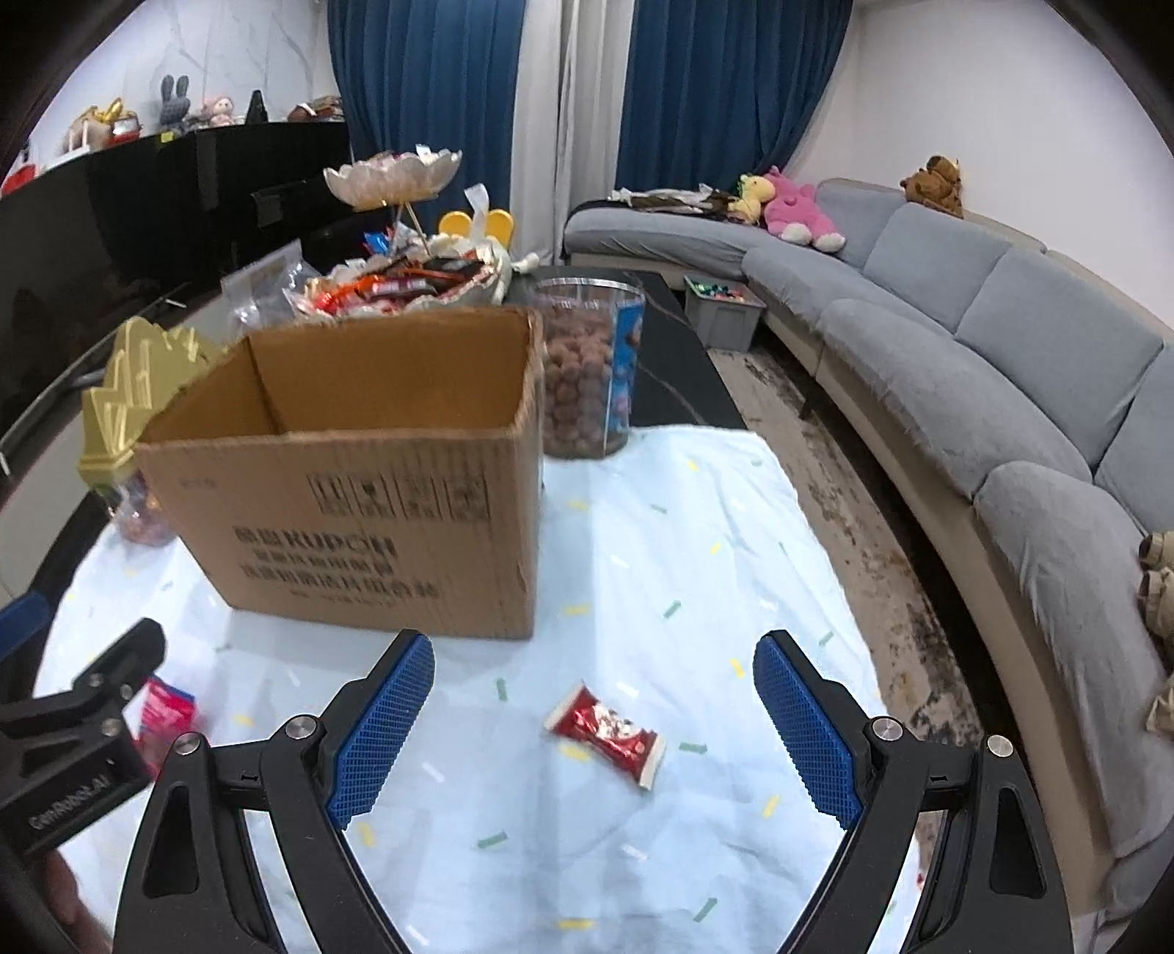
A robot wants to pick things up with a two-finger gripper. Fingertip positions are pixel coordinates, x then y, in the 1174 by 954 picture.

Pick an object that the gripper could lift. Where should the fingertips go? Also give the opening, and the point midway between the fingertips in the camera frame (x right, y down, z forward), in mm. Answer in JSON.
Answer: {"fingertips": [[585, 768], [632, 708]], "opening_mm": 44, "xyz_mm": [8, 122, 217]}

